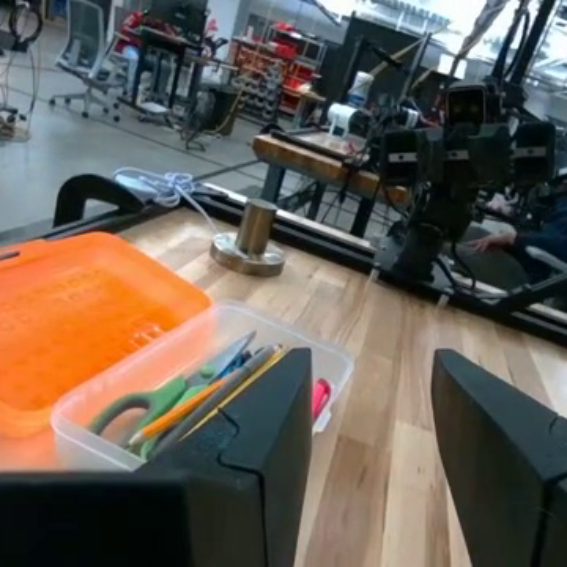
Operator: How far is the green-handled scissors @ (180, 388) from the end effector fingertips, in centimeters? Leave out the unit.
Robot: 27.5
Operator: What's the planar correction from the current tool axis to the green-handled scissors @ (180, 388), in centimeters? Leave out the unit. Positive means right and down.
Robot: (-11.6, 13.1)
